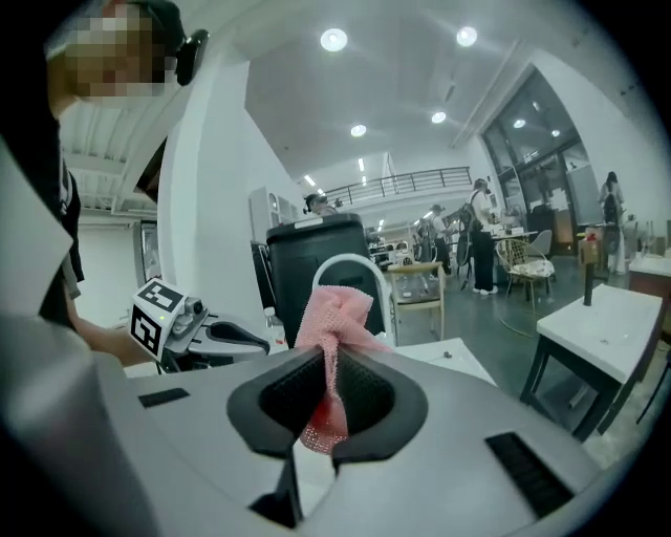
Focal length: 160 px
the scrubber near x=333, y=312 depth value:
11cm
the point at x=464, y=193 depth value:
536cm
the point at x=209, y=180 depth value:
46cm
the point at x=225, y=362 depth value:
16cm
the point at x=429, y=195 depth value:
569cm
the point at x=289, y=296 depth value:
81cm
